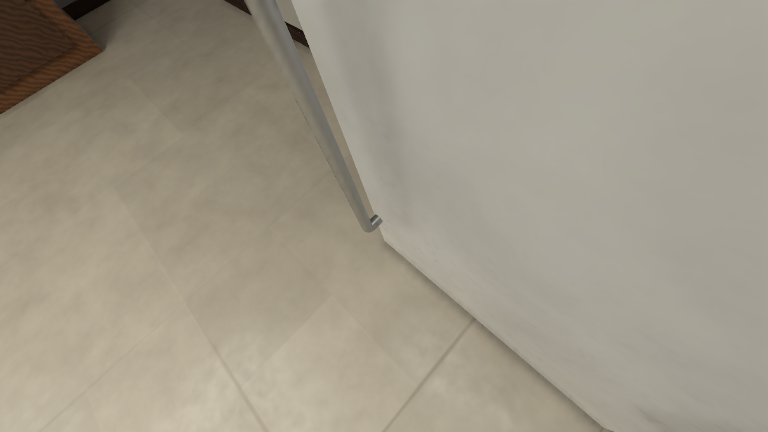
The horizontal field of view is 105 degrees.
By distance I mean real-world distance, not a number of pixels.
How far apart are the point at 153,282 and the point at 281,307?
2.066 ft

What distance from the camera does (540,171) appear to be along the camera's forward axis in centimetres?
31.0

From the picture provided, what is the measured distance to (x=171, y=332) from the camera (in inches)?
46.75

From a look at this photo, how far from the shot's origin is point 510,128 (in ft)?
0.976

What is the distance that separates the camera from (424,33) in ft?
0.949

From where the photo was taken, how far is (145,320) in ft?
4.027

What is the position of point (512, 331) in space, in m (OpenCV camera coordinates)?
(0.358, 0.322, 0.824)

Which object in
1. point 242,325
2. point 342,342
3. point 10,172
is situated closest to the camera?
point 342,342

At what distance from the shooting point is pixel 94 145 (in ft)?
5.867

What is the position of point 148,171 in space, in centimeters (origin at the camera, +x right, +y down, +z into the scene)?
(-129.0, -24.4, 162.0)

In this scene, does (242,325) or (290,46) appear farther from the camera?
(242,325)

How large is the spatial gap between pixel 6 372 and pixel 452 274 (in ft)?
6.062

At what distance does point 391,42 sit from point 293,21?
1.853 m

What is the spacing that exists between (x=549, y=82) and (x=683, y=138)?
9.5 centimetres

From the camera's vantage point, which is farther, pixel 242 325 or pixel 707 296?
pixel 242 325

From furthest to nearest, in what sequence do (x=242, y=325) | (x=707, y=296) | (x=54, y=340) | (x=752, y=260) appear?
(x=54, y=340) → (x=242, y=325) → (x=707, y=296) → (x=752, y=260)

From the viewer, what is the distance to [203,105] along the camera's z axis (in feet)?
5.928

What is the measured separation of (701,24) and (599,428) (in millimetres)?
1114

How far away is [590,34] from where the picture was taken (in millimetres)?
191

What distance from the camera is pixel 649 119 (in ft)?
0.663

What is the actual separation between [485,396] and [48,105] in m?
3.183

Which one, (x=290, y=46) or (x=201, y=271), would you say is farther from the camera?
(x=201, y=271)

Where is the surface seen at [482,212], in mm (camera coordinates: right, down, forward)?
(154, -5, 462)
